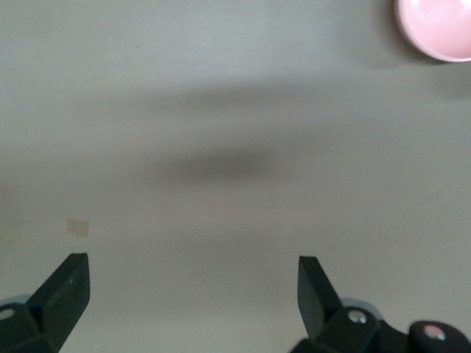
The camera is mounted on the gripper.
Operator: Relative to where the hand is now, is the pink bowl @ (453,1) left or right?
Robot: Right.
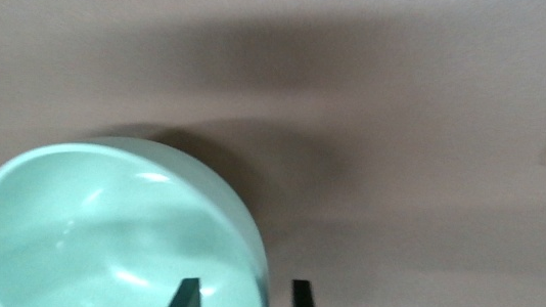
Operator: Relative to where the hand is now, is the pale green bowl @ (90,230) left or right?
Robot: Left.
